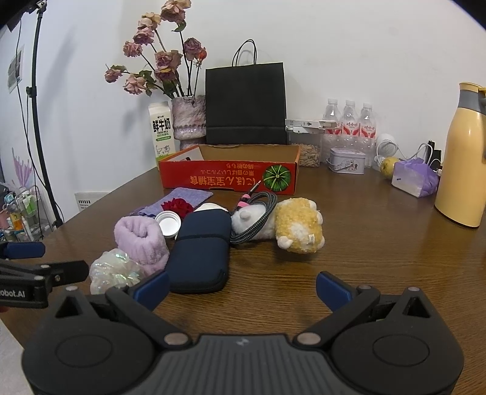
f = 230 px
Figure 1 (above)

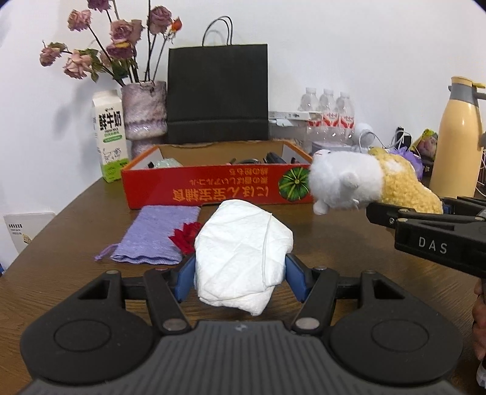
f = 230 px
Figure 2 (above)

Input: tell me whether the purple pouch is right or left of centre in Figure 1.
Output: Right.
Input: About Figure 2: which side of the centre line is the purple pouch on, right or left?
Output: Left.
